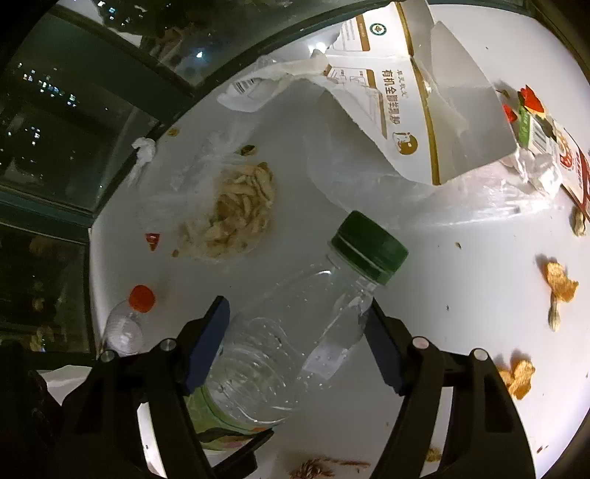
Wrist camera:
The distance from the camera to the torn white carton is 135 mm.
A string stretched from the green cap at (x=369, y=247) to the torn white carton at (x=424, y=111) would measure 144 mm.
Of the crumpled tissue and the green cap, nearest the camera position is the green cap.
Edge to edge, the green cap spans 20 mm.
